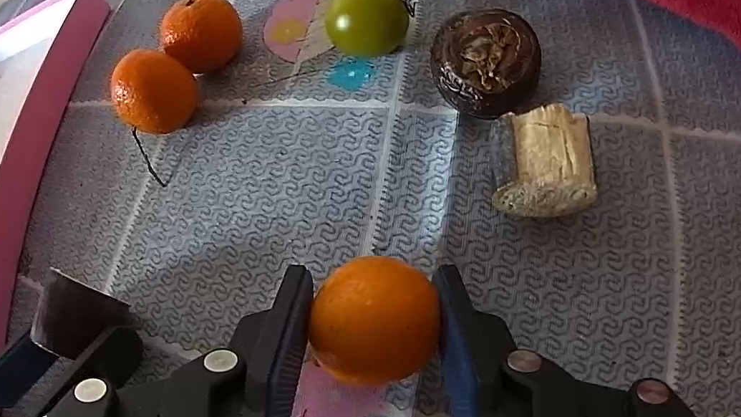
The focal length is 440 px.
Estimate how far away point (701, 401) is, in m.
0.091
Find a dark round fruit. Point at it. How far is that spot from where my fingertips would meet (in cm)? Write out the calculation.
Where the fingertips would meet: pixel (374, 281), depth ≈ 12.9 cm
Dark round fruit: pixel (485, 52), depth ≈ 14.3 cm
Ahead = object depth - fingertip depth = 14.3 - 12.9 = 1.4 cm
Right of the fingertips ≈ 3.8 cm
Down from the fingertips ≈ -7.3 cm
Distance = √(ahead² + right² + down²) = √(1.4² + 3.8² + (-7.3)²) = 8.3 cm
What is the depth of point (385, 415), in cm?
11.4
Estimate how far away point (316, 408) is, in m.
0.119
